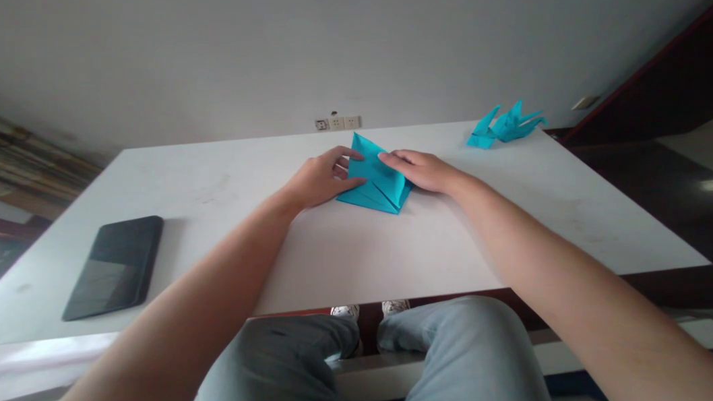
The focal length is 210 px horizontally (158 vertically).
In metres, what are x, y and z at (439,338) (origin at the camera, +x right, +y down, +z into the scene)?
(0.168, 0.366, 0.380)

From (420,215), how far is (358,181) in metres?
0.123

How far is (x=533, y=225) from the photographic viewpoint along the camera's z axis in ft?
0.736

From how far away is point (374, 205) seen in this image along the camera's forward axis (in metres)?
0.320

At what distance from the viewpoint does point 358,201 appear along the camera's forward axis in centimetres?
33.0

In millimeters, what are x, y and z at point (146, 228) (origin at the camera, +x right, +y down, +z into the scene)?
(-295, 53, 298)

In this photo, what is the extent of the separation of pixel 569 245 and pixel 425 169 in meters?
0.199

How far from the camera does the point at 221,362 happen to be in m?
0.310

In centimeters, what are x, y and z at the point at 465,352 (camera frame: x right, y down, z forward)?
(18.7, 34.5, 32.0)

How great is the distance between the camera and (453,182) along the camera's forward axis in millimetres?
291

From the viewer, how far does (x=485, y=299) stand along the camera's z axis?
14.91 inches

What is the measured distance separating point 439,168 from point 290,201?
217 millimetres

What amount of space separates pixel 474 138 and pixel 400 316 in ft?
2.233

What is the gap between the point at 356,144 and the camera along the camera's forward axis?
0.355m

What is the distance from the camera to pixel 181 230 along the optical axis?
314 millimetres

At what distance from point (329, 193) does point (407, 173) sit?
4.83 inches

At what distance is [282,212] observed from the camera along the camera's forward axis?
262mm
